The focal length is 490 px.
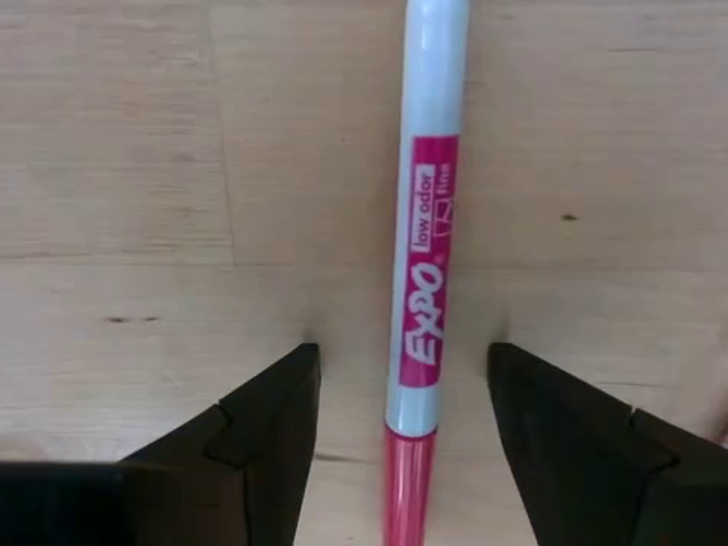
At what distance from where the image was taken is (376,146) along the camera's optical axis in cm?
8.7

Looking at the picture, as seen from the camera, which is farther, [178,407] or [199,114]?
[178,407]

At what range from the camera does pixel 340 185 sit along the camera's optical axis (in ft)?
0.29

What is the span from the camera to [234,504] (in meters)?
0.07

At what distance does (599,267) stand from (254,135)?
0.228 ft

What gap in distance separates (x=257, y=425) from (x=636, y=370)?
8.1 centimetres

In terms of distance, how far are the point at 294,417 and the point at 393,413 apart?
0.02 m

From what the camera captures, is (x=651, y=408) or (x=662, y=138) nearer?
(x=662, y=138)

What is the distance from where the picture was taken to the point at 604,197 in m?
0.09

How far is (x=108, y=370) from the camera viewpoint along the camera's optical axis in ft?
0.35

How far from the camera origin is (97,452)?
117 millimetres

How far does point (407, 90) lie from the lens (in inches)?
3.08

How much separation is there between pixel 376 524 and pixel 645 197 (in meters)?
0.10

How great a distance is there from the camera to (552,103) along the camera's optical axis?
8.4 cm

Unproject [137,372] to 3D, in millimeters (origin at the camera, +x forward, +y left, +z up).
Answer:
(107, 51, -22)

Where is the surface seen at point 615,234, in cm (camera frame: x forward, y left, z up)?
(9.3, -4.7, 0.7)

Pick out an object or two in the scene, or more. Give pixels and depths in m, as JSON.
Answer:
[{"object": "pink marker", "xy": [423, 288], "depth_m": 0.088}]
